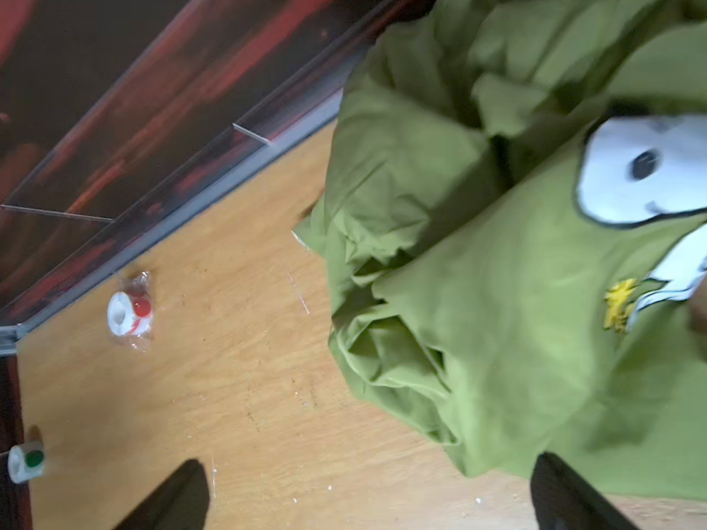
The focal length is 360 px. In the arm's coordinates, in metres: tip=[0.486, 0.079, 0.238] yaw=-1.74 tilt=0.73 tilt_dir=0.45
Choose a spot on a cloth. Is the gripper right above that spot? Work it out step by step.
Cloth: pixel (480, 337)
Going straight down, the gripper lands at: (457, 394)
Error right in the image ≈ 0.014 m
Error up in the image ≈ 0.028 m
Image right, in the arm's axes = (cos(yaw), sin(yaw)) = (cos(-1.74), sin(-1.74)) = (-0.168, -0.986)
Image up, in the arm's axes = (-sin(yaw), cos(yaw)) = (0.986, -0.168)
Move = error right · image right + error up · image up = 0.014 · (-0.168, -0.986) + 0.028 · (0.986, -0.168) = (0.025, -0.019) m
New position = tip + move = (0.486, 0.079) + (0.025, -0.019) = (0.511, 0.060) m
Length of the move = √(0.025² + (-0.019)²) = 0.031 m
Lined up (within 0.02 m)? 0.031 ≥ 0.02, so no
